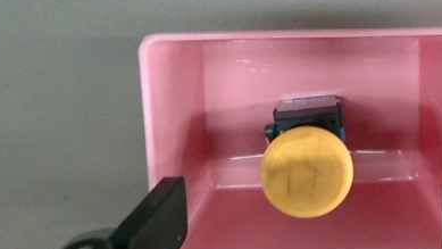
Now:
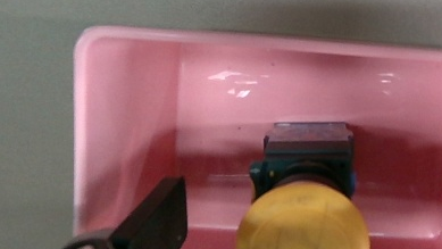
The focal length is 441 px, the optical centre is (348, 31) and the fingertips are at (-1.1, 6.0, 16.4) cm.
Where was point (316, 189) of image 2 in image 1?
[312, 129]
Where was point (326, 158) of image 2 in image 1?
[320, 117]
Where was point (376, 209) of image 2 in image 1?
[364, 160]
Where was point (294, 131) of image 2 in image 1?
[296, 104]
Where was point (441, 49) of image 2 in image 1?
[396, 27]
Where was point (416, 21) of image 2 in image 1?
[381, 11]
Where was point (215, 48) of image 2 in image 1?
[233, 44]
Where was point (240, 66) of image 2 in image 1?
[251, 58]
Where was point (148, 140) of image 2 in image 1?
[189, 120]
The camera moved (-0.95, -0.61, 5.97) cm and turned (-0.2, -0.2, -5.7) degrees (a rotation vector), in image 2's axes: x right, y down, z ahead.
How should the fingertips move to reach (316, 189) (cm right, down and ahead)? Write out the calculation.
Match in image 1: (312, 129)
Lens distortion: small
Corrected for the turn = (312, 129) rotated by (0.2, 0.2, 5.7) degrees = (304, 123)
Parallax in y = 123 - 189 = -66 px
Pixels from centre = 123 - 31 = 92 px
Depth = (focal length · move down - pixels from centre · move ahead) / parallax = (441 · (-0.61) - 92 · 5.97) / (-66) = (-269.01 - 549.24) / (-66) = -818.25 / (-66) = 12.4 cm
Right of the camera = (x - centre x) · depth / focal length = (316 - 348) · 12.4 / 441 = -0.9 cm
Down from the camera = (y - centre y) · depth / focal length = (189 - 31) · 12.4 / 441 = 4.4 cm
From the fingertips = (right, down, depth) - fingertips = (-0.9, 4.4, 12.4) - (-1.1, 6.0, 16.4) = (0.2, -1.6, -4.0) cm
Between the fingers? no
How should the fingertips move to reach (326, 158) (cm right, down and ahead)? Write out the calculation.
Match in image 1: (320, 117)
Lens distortion: small
Corrected for the turn = (320, 117) rotated by (0.2, 0.2, 5.7) degrees = (313, 112)
Parallax in y = 112 - 158 = -46 px
Pixels from centre = 112 - 31 = 81 px
Depth = (focal length · move down - pixels from centre · move ahead) / parallax = (441 · (-0.61) - 81 · 5.97) / (-46) = (-269.01 - 483.57) / (-46) = -752.58 / (-46) = 16.4 cm
Right of the camera = (x - centre x) · depth / focal length = (326 - 348) · 16.4 / 441 = -0.8 cm
Down from the camera = (y - centre y) · depth / focal length = (158 - 31) · 16.4 / 441 = 4.7 cm
From the fingertips = (right, down, depth) - fingertips = (-0.8, 4.7, 16.4) - (-1.1, 6.0, 16.4) = (0.3, -1.3, 0.0) cm
Between the fingers? maybe
